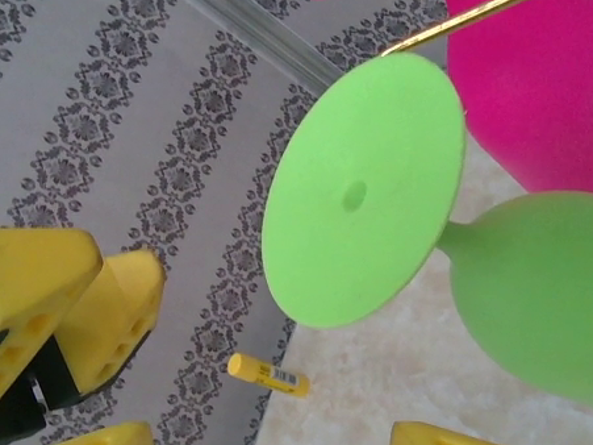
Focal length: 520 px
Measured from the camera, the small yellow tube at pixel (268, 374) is 586 mm away.
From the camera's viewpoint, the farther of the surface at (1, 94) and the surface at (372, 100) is the surface at (1, 94).
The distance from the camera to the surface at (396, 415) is 503 mm.
